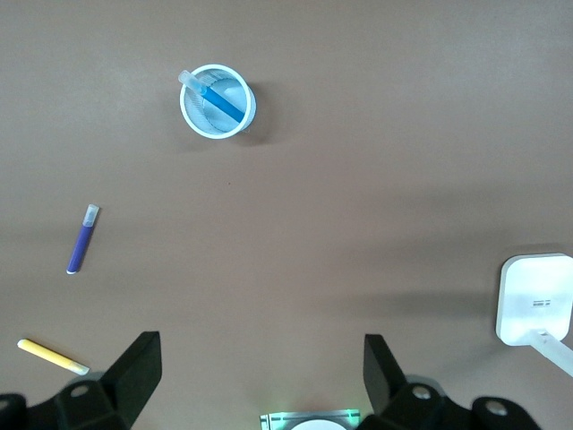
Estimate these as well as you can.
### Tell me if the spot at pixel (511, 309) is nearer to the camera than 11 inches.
no

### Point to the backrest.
not visible

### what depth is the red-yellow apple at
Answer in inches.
no red-yellow apple in this image

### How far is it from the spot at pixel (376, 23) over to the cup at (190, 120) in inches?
11.8 inches

